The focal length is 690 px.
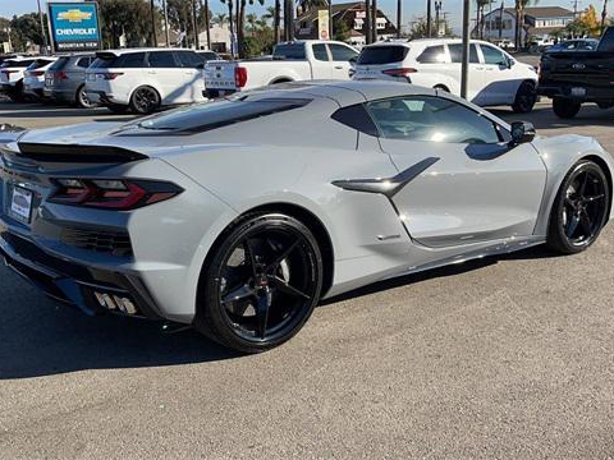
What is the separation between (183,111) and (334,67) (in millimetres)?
13113

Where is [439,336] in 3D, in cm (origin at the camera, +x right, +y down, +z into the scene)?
(76, 62, 403)

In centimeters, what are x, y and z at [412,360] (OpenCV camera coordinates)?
(56, 70, 373)

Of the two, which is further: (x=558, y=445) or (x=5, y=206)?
(x=5, y=206)

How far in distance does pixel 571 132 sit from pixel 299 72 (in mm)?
6575

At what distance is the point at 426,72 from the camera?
14312 millimetres

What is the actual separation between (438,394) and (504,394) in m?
0.32

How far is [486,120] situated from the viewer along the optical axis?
16.1ft

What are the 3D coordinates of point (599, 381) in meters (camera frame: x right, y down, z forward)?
(1.45, 0.75, 3.48)

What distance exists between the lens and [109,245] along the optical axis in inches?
130

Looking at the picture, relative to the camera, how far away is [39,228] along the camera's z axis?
3.55m

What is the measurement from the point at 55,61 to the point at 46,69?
0.44m

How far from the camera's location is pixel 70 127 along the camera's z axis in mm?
4546

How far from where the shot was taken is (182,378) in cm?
355

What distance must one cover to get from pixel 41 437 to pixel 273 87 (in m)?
2.91

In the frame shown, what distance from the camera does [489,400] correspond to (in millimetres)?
3306

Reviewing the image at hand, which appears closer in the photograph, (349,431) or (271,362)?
(349,431)

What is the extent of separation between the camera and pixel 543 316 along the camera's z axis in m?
4.31

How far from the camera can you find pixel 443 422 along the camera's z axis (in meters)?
3.12

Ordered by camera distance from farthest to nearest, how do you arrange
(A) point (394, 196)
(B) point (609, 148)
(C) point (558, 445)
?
(B) point (609, 148) → (A) point (394, 196) → (C) point (558, 445)

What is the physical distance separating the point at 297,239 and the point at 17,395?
163 centimetres

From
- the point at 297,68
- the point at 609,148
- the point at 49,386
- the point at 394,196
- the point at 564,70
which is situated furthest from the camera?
the point at 297,68

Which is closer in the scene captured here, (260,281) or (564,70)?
(260,281)
